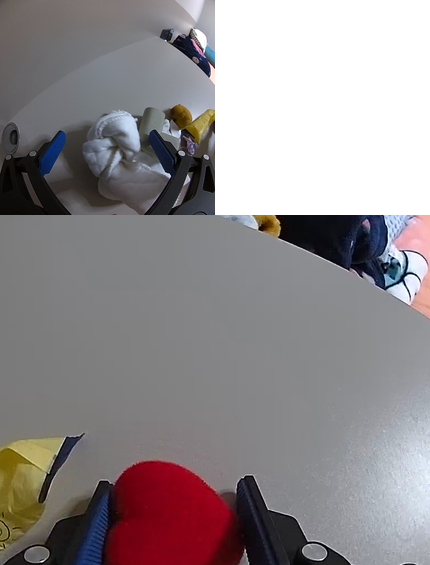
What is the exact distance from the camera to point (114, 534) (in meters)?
0.09

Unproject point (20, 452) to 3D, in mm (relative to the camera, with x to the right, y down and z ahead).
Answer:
(-67, 21, 103)

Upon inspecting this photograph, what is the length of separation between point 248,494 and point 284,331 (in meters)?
0.10

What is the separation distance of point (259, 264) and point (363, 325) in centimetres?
7.8

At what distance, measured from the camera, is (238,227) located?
24.4 cm

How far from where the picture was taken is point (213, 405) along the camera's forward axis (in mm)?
152

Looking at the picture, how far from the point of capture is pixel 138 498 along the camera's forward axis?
9.8 cm

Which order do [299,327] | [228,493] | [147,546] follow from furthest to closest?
[299,327]
[228,493]
[147,546]

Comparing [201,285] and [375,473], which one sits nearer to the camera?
[375,473]

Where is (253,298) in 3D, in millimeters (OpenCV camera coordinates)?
(23, -53, 195)

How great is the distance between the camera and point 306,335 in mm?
180

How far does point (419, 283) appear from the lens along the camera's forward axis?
0.63m

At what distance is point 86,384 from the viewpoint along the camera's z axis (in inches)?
6.06

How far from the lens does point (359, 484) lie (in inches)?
5.28

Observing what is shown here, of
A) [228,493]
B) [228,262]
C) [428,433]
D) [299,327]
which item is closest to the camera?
[228,493]

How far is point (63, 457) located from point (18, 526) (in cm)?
3.2

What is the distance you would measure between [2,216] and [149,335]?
0.804 ft

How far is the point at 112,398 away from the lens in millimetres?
150

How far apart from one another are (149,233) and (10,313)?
11.7 centimetres

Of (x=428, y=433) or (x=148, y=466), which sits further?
(x=428, y=433)

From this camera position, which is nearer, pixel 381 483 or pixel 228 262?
pixel 381 483

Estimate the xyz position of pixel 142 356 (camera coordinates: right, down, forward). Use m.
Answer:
(-0.035, -0.017, 0.165)

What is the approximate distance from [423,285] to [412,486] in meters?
0.76
